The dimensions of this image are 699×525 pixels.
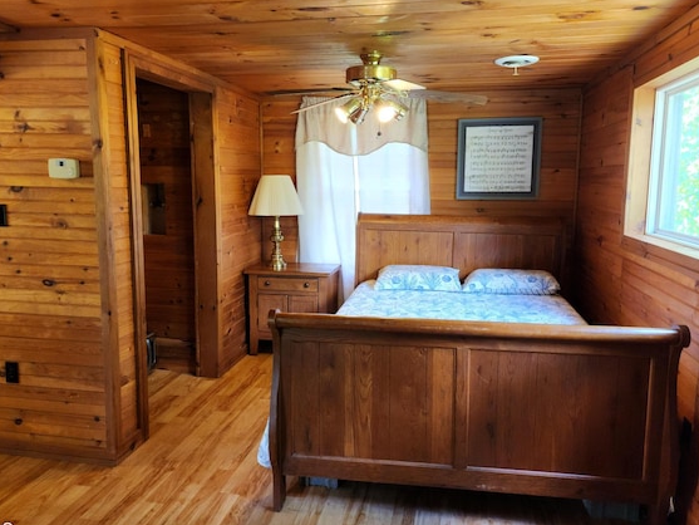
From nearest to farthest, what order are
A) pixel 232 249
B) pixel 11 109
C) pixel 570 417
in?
pixel 570 417
pixel 11 109
pixel 232 249

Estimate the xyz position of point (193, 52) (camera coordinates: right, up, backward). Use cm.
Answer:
(-83, 112, -287)

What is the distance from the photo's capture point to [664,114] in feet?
9.02

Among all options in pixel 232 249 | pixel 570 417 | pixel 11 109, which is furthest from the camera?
pixel 232 249

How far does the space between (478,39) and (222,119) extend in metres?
1.90

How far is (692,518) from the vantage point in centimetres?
206

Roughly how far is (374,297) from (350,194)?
115 cm

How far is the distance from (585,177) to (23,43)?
11.5 ft

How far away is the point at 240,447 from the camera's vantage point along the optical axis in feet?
9.45

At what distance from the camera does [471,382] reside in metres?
2.16

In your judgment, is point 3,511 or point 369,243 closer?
point 3,511

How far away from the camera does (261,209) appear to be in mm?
4124

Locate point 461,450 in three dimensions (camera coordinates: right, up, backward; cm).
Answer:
(45, -76, -220)

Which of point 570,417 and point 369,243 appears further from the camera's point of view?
point 369,243

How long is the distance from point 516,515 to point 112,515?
1.70 m

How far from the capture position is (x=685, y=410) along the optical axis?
2.19 meters

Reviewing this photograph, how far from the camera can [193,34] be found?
2498mm

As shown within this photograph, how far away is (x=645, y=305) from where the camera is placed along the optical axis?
2.63 m

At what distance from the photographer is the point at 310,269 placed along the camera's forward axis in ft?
13.9

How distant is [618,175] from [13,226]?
3.23 metres

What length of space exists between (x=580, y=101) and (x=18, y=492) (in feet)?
13.8

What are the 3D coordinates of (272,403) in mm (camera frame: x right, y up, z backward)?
(-318, -586, -2253)

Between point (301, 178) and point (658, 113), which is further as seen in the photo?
point (301, 178)
